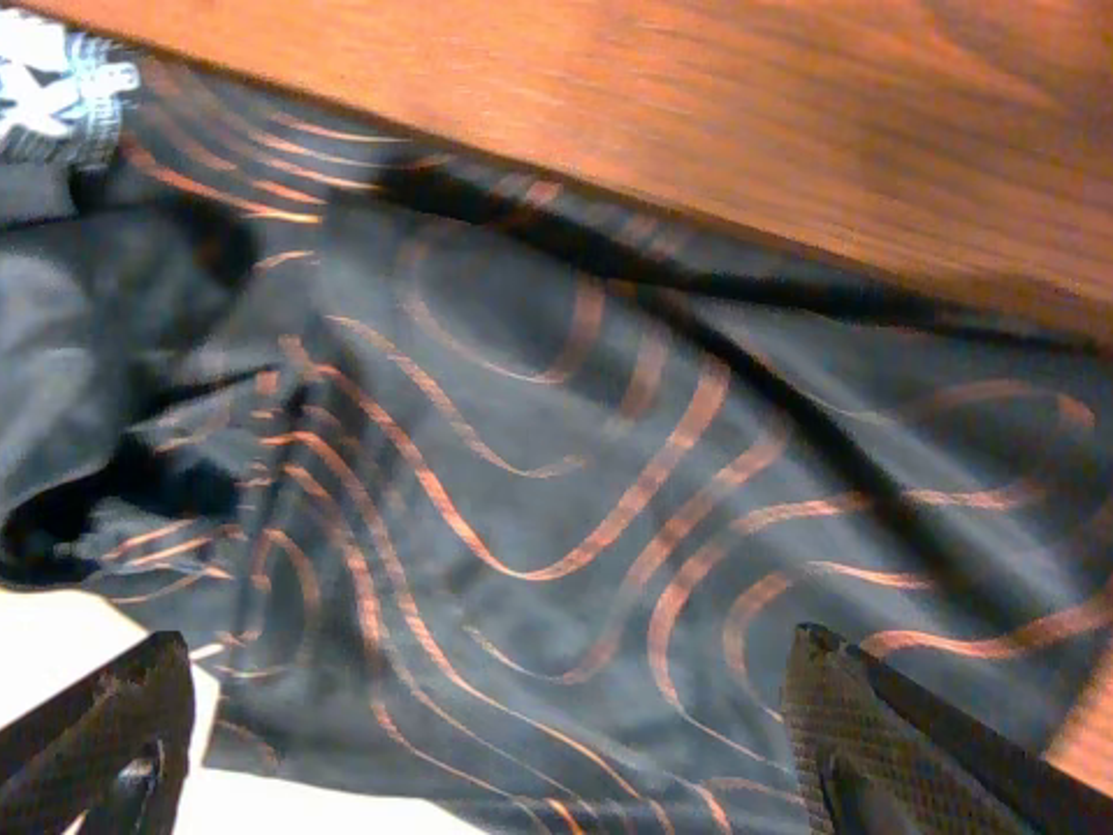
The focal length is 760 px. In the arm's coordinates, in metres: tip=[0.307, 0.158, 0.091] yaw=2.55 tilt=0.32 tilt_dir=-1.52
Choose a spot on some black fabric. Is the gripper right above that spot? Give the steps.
Black fabric: pixel (460, 437)
Going straight down, the gripper lands at: (562, 483)
Gap right in the image ≈ -0.027 m
Gap up in the image ≈ 0.011 m
Image right, in the arm's axes = (cos(yaw), sin(yaw)) = (cos(2.55), sin(2.55)) = (-0.830, 0.558)
Image up, in the arm's axes = (-sin(yaw), cos(yaw)) = (-0.558, -0.830)
Move = gap right × image right + gap up × image up = -0.027 × (-0.830, 0.558) + 0.011 × (-0.558, -0.830) = (0.016, -0.024) m
New position = tip + move = (0.307, 0.158) + (0.016, -0.024) = (0.323, 0.134) m
Length of the move = √(0.016² + (-0.024)²) = 0.029 m
Lined up (within 0.02 m)? 0.029 ≥ 0.02, so no
